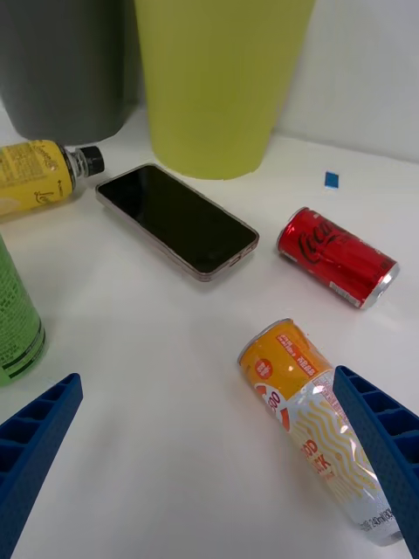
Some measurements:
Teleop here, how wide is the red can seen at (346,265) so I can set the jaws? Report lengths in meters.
About 0.051 m
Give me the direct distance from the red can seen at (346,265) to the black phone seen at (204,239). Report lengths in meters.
About 0.128 m
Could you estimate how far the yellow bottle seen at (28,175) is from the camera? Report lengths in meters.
About 0.332 m
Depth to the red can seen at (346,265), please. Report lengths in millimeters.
About 303 mm
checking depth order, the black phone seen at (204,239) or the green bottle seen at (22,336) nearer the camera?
The green bottle
